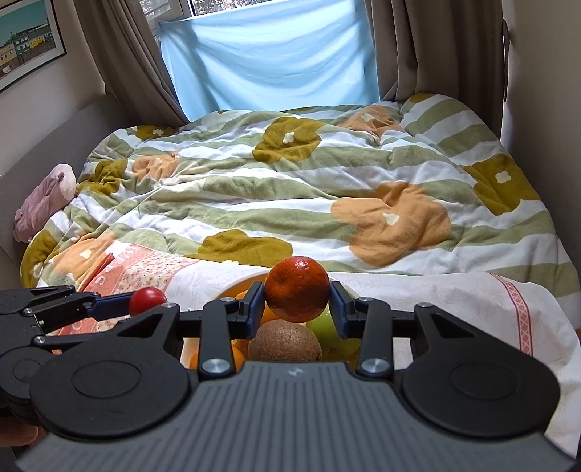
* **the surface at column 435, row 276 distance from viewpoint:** 12 inches
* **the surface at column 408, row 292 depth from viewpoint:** 11 inches
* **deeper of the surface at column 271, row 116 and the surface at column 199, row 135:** the surface at column 199, row 135
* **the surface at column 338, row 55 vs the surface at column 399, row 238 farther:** the surface at column 338, row 55
